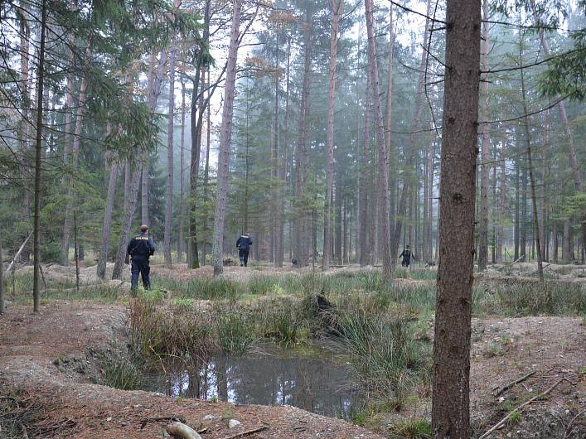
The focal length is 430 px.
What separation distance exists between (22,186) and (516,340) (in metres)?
7.87

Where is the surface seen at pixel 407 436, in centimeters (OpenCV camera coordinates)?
(109, 208, 410)

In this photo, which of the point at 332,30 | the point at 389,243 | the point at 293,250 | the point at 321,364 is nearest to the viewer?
the point at 321,364

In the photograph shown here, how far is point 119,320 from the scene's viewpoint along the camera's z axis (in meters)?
7.44

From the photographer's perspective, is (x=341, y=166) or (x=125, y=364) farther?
(x=341, y=166)

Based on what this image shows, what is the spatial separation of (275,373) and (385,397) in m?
1.97

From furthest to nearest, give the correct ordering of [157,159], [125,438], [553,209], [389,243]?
[157,159], [553,209], [389,243], [125,438]

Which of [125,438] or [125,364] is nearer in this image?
[125,438]

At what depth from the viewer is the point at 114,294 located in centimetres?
1026

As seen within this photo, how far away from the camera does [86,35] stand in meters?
7.34

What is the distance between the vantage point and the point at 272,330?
841cm

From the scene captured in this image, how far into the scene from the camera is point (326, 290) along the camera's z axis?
34.2 feet

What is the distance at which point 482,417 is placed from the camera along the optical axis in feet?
14.6

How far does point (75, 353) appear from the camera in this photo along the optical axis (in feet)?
19.2

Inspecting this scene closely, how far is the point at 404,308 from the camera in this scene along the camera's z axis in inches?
342

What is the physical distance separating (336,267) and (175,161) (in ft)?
169

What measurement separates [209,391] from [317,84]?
38466 mm

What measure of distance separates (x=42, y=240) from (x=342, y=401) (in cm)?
1677

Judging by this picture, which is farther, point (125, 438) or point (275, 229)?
point (275, 229)

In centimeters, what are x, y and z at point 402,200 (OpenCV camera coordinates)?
(493, -88, 1934)

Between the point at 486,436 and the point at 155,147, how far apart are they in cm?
705

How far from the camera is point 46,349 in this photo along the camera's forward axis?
576 centimetres

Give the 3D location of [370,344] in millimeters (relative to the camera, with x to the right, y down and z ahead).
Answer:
(1090, 1763, 6062)
